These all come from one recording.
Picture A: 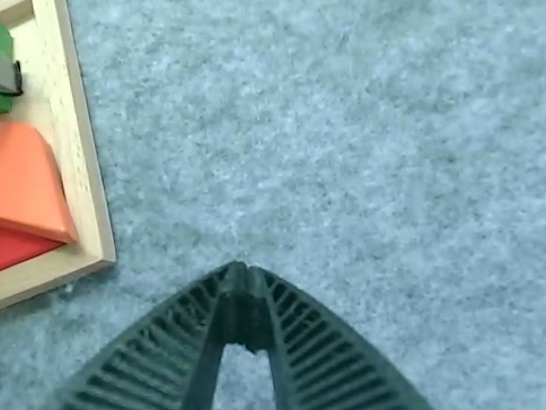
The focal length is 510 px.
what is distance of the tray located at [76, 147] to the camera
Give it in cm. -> 17.2 centimetres from the camera.
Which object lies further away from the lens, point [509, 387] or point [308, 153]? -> Point [308, 153] is more distant.
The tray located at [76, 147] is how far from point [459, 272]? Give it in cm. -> 12.8 centimetres
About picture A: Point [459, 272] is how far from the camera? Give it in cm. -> Close to 14.0 centimetres.
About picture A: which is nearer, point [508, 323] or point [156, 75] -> Should be point [508, 323].
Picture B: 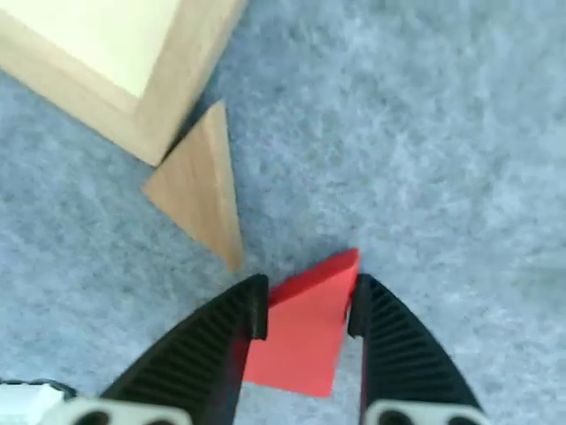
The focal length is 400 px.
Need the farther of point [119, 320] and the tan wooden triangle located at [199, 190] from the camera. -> Point [119, 320] is the more distant one.
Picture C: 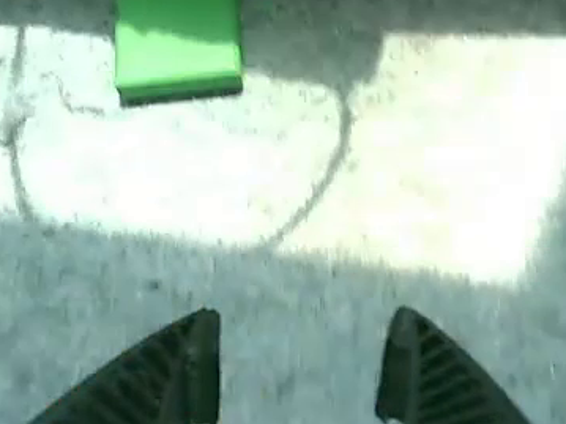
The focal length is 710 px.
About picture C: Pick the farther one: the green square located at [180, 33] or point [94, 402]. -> Farther: the green square located at [180, 33]
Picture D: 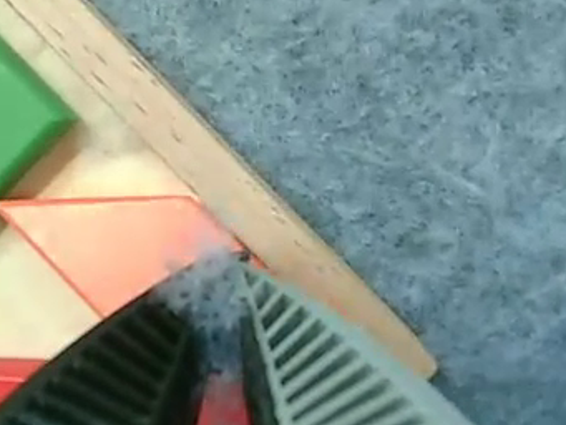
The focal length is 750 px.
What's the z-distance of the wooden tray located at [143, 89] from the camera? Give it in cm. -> Maybe 12.6 centimetres.
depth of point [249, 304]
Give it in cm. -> 10.9 centimetres from the camera.
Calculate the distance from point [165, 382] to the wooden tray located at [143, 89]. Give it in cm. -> 5.2 centimetres or so.
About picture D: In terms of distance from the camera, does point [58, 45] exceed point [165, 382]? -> Yes.
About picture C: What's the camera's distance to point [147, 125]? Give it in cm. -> 20.1 centimetres.
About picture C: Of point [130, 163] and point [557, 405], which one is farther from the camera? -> Farther: point [130, 163]
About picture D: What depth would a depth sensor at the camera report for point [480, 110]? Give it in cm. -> Roughly 13.3 centimetres.
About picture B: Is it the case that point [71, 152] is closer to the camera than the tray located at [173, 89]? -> No.
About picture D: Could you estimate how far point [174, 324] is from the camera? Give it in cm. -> Approximately 10.9 centimetres.
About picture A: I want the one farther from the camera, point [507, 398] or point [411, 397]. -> Point [507, 398] is further away.
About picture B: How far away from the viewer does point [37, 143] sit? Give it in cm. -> I'd say 11.5 centimetres.
